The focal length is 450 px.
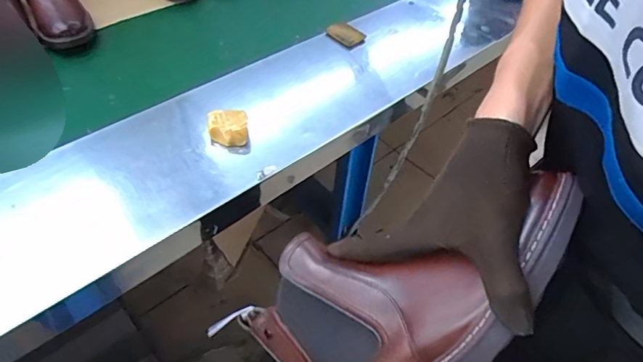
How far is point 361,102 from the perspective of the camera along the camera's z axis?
0.76 m

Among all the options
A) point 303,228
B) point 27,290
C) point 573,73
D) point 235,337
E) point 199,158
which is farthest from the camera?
point 303,228

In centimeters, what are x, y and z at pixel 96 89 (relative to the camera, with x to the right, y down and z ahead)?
(-37.2, -15.0, 74.5)

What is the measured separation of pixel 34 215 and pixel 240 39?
647 millimetres

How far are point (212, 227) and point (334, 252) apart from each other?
0.889 feet

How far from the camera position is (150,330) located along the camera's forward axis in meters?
1.18

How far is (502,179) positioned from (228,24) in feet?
2.92

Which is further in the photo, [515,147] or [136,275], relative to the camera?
[136,275]

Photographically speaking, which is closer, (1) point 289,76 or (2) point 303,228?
(1) point 289,76

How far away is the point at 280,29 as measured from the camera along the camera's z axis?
109.6 cm

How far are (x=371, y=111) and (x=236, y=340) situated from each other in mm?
769

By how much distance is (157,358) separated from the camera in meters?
1.14

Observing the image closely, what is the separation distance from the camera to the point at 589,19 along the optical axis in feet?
0.79

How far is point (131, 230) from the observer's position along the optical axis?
54.9 centimetres

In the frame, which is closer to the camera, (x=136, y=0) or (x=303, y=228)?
(x=136, y=0)

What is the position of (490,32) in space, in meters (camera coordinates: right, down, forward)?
(0.351, -0.307, 0.933)

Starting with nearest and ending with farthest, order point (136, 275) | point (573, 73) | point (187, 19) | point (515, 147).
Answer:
1. point (573, 73)
2. point (515, 147)
3. point (136, 275)
4. point (187, 19)

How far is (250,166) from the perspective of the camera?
63.7 centimetres

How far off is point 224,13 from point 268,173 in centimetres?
54.7

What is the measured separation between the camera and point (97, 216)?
56.4 centimetres

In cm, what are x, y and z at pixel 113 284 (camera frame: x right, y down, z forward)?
(-24.3, 12.1, 52.8)

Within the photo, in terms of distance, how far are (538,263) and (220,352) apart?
3.472 feet

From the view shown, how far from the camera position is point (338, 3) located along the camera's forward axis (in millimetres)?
1154
